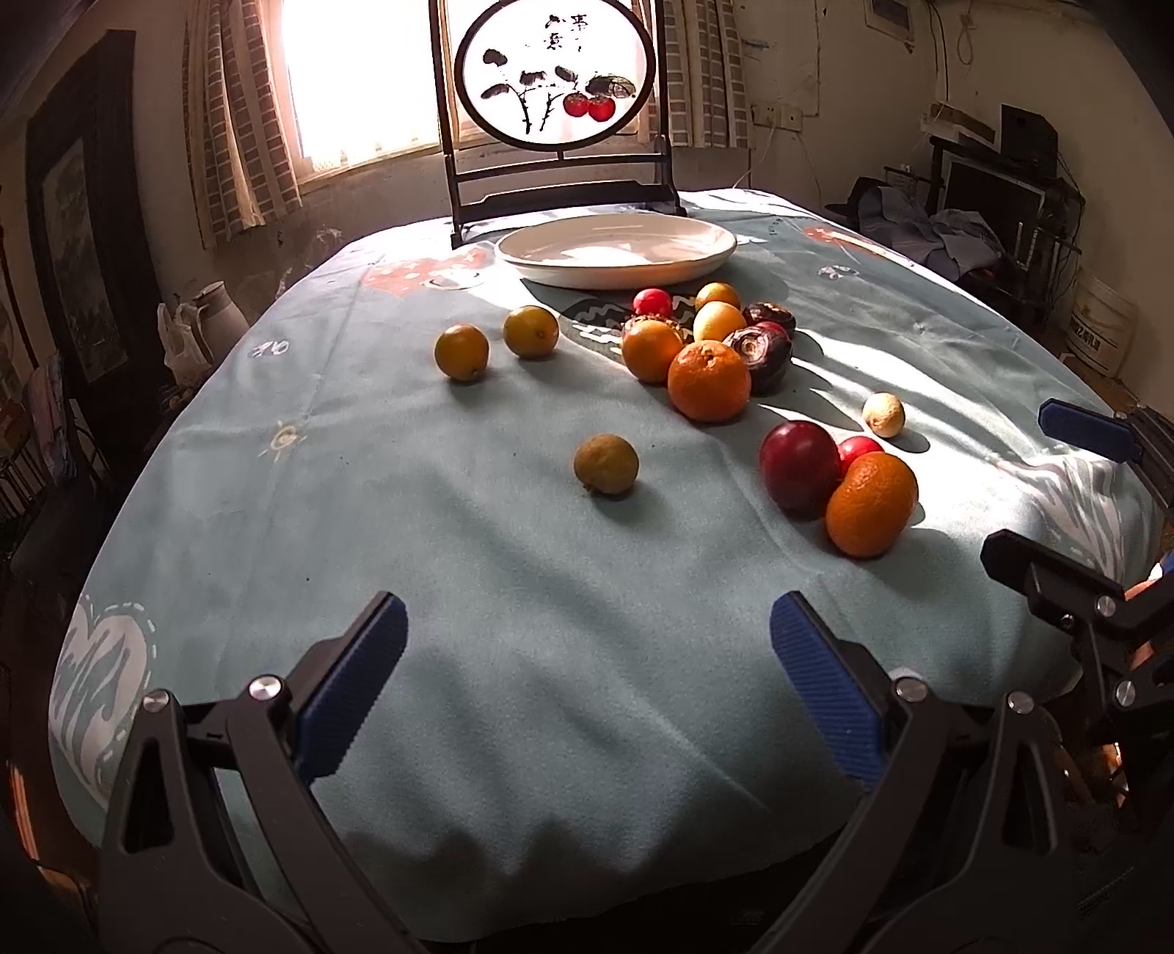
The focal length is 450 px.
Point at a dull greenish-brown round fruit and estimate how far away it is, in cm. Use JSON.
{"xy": [605, 465], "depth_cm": 19.8}
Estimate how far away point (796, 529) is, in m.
0.183
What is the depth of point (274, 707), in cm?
5.8
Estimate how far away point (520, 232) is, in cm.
48.8
